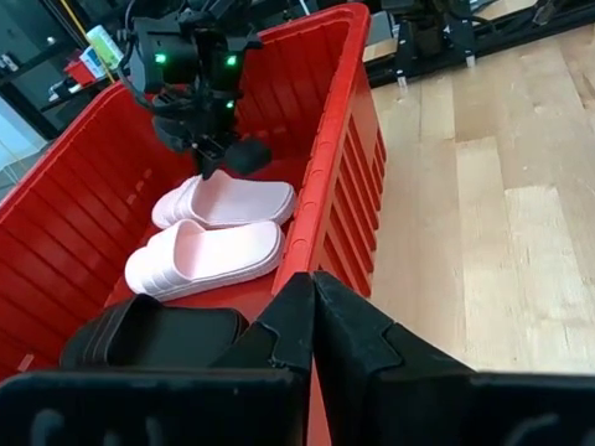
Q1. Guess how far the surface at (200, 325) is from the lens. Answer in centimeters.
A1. ~46 centimeters

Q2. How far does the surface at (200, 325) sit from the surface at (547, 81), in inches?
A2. ~22 inches

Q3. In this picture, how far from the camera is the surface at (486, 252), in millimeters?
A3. ~436 millimeters

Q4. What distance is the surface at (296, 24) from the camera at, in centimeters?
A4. ~53 centimeters

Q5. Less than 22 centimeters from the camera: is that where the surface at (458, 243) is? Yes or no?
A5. no

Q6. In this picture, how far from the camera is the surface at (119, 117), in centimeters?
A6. ~64 centimeters

